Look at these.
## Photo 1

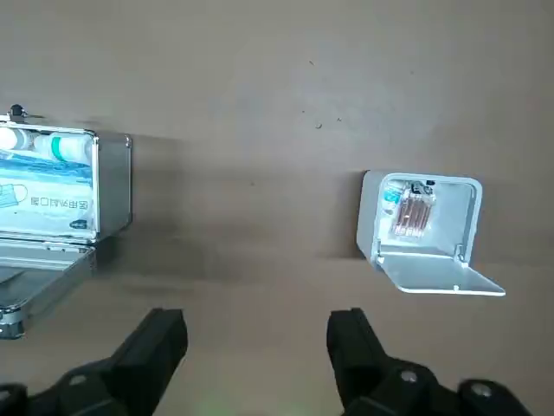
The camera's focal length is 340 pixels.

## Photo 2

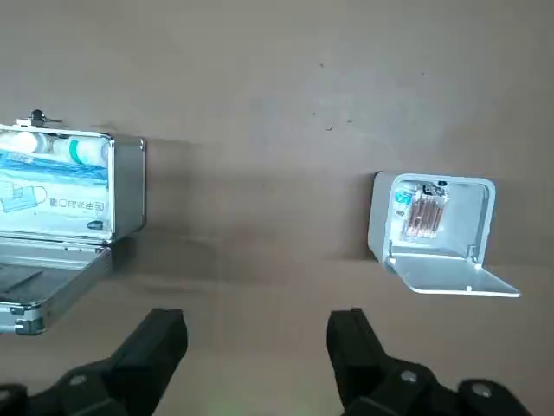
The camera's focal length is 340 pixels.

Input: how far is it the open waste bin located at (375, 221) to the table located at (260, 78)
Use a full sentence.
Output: distance from the open waste bin located at (375, 221) to the table located at (260, 78) is roughly 30.3 centimetres
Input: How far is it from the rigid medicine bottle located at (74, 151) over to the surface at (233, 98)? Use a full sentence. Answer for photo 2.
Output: Measured in 3D, the distance from the rigid medicine bottle located at (74, 151) to the surface at (233, 98) is 25.4 centimetres.
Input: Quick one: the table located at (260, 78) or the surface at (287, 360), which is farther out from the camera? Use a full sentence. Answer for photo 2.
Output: Between the surface at (287, 360) and the table located at (260, 78), the one lying at greater depth is the surface at (287, 360).
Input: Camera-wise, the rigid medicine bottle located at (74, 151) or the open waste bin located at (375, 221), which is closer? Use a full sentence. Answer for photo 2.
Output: From the camera's viewpoint, the closer of the rigid medicine bottle located at (74, 151) and the open waste bin located at (375, 221) is the rigid medicine bottle.
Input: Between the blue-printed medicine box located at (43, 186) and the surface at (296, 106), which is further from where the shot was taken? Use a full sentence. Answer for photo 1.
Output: Of the pair the surface at (296, 106) and the blue-printed medicine box located at (43, 186), the one farther out is the surface at (296, 106).
